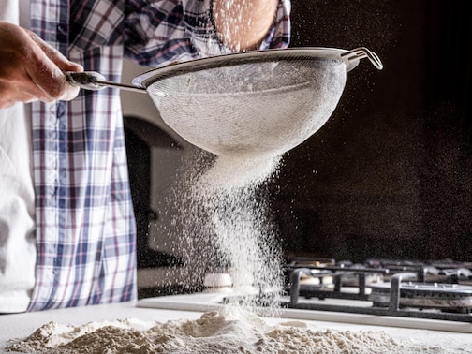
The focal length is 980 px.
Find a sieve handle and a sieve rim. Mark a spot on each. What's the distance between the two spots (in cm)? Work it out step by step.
Sieve handle: at (97, 81), depth ≈ 87.8 cm
Sieve rim: at (244, 60), depth ≈ 91.5 cm
Offset in the image plane ≈ 13.7 cm
Depth offset = 91.5 - 87.8 = 3.7 cm
Straight-line distance = sqrt(offset in the image plane^2 + depth offset^2) = sqrt(13.7^2 + 3.7^2) = 14.2 cm
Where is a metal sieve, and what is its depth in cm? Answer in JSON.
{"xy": [247, 95], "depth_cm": 95.8}
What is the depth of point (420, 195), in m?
1.293
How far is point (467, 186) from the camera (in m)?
1.255
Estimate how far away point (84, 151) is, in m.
1.200
